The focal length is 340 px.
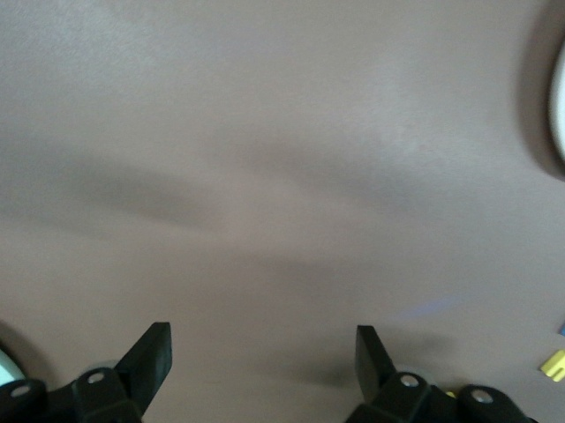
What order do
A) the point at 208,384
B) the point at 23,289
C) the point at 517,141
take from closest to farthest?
the point at 23,289
the point at 517,141
the point at 208,384

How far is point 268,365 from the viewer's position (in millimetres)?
326

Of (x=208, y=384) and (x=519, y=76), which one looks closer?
(x=519, y=76)

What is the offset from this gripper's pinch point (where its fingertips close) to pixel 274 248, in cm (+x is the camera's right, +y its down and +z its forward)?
(0.1, -3.4, 12.4)

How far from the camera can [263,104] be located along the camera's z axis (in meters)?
0.250

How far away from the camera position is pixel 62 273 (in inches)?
10.55

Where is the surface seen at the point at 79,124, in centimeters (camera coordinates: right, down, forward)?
(-14.3, -6.3, 23.6)

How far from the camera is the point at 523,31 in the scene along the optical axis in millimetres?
260

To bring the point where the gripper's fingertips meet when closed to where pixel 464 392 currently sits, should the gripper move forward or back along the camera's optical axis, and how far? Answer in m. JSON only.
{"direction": "back", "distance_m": 0.063}

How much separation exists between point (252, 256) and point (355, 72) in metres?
0.164

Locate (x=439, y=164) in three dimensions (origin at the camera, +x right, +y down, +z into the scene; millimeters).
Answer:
(129, -43, 286)

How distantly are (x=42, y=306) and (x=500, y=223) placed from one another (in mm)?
402

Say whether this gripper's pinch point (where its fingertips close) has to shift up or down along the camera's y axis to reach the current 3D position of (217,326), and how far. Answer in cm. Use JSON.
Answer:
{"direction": "down", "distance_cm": 3.7}

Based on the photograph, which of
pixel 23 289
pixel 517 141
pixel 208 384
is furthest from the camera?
pixel 208 384

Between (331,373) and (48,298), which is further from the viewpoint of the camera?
(331,373)

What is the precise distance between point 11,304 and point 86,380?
229mm

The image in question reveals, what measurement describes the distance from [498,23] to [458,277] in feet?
0.709

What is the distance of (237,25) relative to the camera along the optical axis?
231 millimetres

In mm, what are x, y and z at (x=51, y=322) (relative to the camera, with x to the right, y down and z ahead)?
(-193, 88, 280)

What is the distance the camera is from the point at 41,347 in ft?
0.937

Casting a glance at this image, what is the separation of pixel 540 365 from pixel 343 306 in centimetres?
25.7

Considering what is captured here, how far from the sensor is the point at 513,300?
346mm

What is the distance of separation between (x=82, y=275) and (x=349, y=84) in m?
0.256

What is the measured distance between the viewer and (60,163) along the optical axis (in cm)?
24.2

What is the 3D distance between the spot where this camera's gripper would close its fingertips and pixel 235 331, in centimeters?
15.4

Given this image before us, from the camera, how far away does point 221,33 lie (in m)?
0.231

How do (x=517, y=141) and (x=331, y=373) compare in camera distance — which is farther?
(x=331, y=373)
